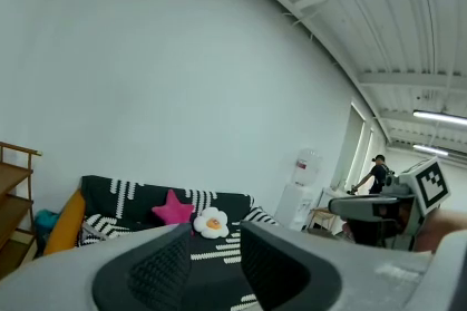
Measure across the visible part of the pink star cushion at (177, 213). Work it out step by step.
Real size ≈ 21.2 cm
Edge pixels: (166, 203), (187, 222)
Size in pixels = √((187 - 166)² + (222 - 203)²) = 28 px
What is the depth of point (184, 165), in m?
1.392
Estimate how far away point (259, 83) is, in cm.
162.8
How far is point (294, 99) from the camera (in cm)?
190.4
